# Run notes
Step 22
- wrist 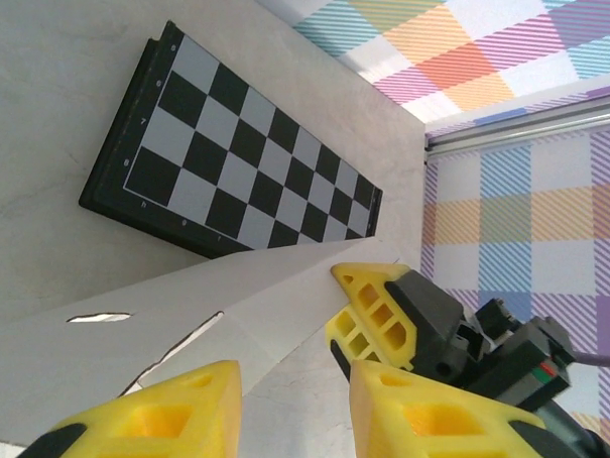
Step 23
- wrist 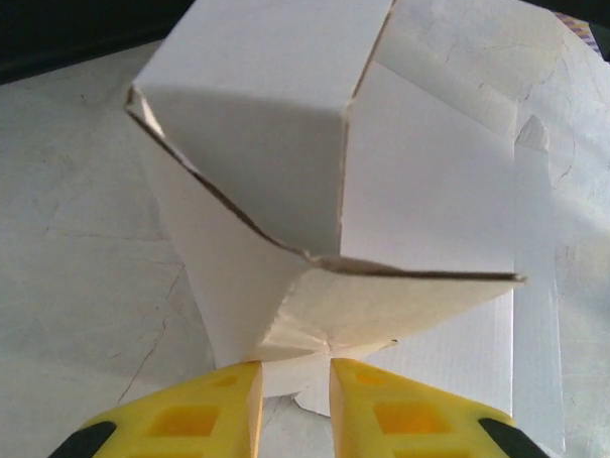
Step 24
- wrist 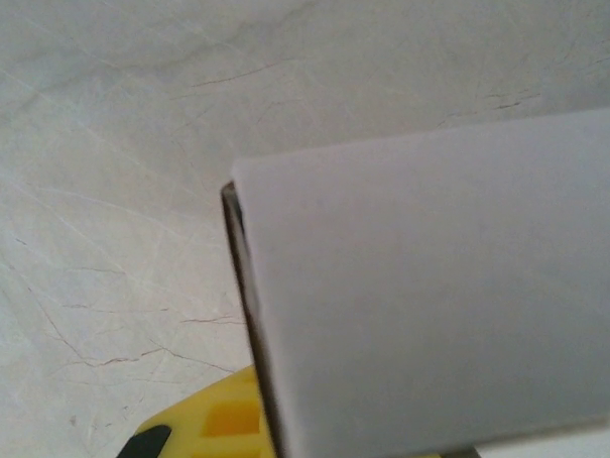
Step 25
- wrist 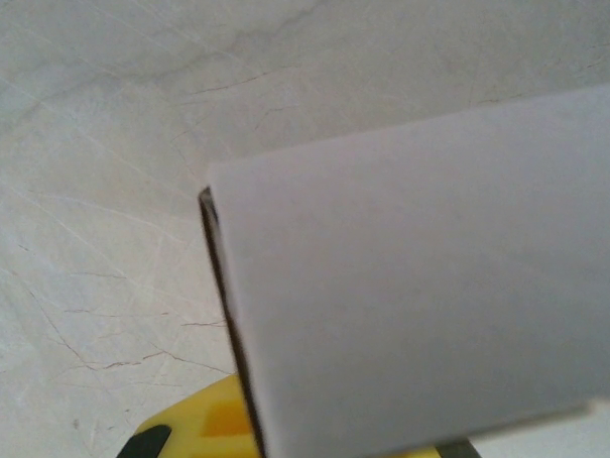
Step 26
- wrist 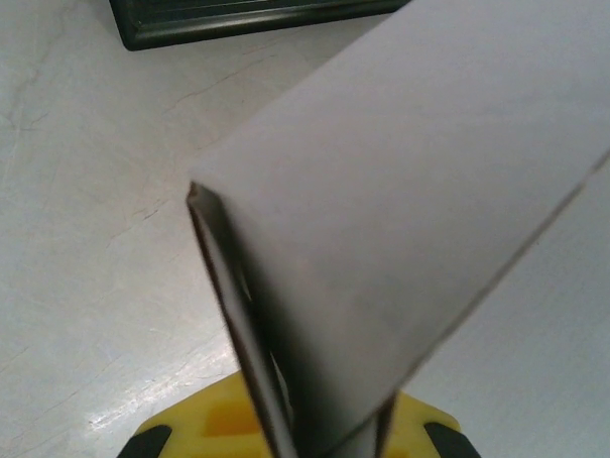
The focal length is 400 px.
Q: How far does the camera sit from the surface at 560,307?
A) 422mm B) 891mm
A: A)
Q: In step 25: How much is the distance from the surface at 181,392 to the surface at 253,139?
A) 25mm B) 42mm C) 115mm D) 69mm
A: C)
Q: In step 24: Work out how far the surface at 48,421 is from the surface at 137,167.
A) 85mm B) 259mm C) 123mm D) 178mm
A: C)
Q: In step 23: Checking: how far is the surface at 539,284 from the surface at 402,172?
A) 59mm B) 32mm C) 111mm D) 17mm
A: C)
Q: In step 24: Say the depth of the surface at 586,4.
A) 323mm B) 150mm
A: B)
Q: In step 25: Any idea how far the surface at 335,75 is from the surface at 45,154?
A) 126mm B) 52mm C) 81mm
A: A)
